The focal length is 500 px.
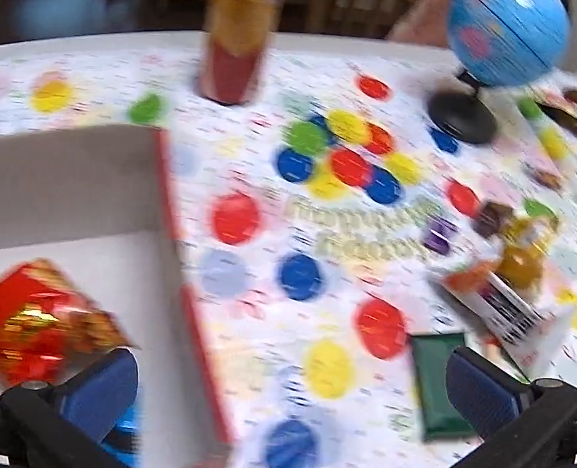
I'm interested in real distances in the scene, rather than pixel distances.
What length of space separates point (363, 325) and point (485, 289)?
101 mm

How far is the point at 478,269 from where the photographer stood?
37.2 cm

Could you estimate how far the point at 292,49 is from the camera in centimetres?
60.0

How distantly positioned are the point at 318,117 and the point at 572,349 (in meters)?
0.348

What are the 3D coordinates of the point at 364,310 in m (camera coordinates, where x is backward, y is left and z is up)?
(-0.383, -0.059, -0.060)

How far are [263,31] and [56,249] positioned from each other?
273 millimetres

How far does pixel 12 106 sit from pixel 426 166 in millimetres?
438

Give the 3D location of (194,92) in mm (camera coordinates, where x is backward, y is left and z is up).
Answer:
(-508, 100, 150)

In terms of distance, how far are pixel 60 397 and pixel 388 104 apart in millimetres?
532

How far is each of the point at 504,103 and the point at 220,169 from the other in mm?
413

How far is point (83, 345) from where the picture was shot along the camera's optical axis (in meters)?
0.273

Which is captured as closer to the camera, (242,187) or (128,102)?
(242,187)

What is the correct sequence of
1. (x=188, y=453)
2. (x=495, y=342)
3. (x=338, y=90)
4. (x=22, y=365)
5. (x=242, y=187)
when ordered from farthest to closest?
(x=338, y=90) → (x=242, y=187) → (x=495, y=342) → (x=188, y=453) → (x=22, y=365)

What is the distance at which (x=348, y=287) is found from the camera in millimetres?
395

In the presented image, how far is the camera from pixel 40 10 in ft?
6.176

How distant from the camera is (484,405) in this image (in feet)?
0.357

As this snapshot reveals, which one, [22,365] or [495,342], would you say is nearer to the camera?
[22,365]

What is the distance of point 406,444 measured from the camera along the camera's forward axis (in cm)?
32.0

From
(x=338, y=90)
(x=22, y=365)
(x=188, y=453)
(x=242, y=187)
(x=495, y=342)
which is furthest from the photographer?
(x=338, y=90)

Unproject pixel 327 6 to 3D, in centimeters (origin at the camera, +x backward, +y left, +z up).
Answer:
(-88.6, -7.4, 43.5)

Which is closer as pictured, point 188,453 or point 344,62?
point 188,453

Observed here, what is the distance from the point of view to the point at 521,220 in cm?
45.4

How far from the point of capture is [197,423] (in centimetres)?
29.6
